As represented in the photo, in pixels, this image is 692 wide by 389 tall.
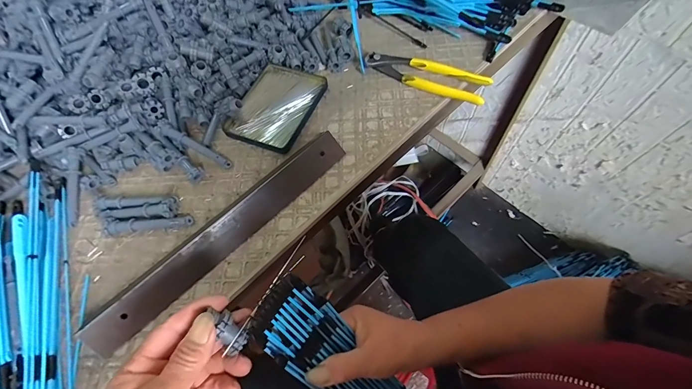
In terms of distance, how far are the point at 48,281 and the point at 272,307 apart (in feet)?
0.886

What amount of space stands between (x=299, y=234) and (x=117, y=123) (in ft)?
0.875

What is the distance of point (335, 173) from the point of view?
389mm

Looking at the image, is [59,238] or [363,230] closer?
[59,238]

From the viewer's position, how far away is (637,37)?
1.956 ft

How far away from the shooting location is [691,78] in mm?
550

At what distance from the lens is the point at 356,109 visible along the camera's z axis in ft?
1.424

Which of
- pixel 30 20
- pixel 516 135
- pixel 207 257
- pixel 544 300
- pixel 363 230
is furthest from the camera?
pixel 363 230

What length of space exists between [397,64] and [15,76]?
50.8 centimetres

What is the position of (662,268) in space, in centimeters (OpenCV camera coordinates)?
(85.0, 20.0, 88.3)

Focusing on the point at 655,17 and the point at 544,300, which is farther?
the point at 655,17

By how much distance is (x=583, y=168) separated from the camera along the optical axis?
853 mm

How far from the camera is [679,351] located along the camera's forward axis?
0.736ft

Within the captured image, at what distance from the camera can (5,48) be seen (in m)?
0.407

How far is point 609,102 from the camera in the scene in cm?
70.4

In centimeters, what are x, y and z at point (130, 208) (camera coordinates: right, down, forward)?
(-24.7, 1.6, 37.7)

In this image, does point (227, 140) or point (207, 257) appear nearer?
point (207, 257)

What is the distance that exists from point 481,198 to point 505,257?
23.4 centimetres

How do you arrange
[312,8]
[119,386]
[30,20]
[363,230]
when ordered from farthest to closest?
[363,230] > [312,8] > [30,20] > [119,386]

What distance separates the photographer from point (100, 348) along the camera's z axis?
1.001 feet

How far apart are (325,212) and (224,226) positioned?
4.23 inches

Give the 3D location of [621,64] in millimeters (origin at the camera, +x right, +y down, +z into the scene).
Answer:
(532, -251, 636)

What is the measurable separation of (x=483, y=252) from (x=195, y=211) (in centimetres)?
101.2
